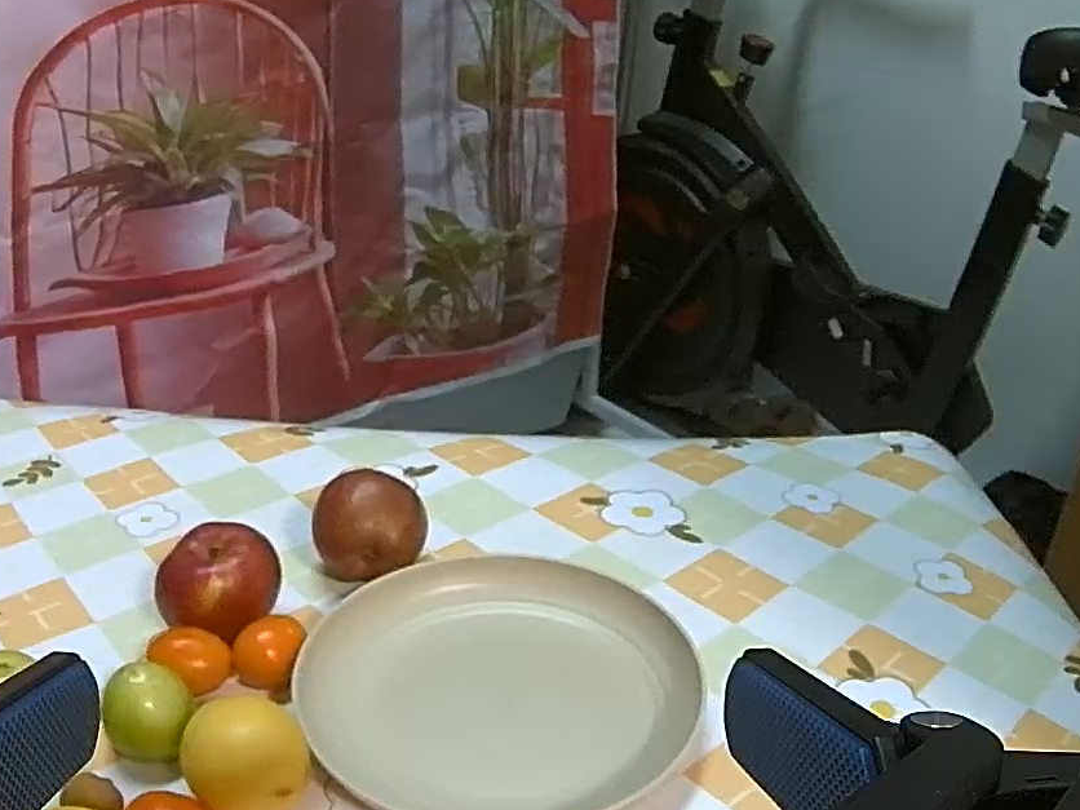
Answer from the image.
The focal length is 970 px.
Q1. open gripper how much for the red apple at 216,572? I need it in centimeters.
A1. approx. 6.3 cm

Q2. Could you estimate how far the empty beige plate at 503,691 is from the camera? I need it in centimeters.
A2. approx. 46.6 cm

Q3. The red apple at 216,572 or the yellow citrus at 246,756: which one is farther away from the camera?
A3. the red apple

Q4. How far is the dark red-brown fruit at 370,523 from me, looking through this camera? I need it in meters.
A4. approx. 0.529 m

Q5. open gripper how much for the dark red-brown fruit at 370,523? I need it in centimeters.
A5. approx. 6.6 cm

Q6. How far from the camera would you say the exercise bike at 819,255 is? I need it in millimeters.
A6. approx. 1267 mm

